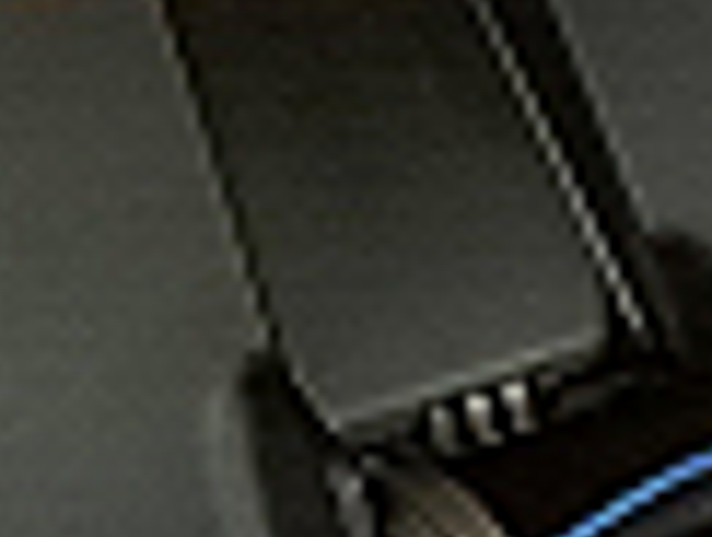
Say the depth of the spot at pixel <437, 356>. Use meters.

Looks like 0.491 m.

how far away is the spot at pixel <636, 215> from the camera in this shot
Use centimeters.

Depth: 51.8 cm.

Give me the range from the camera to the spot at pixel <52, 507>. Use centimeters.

The camera is 40.1 cm from the spot at pixel <52, 507>.

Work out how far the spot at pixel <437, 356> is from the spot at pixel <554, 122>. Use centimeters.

13.6 cm

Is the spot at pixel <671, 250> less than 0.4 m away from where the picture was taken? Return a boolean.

false

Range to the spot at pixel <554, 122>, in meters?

About 0.540 m.

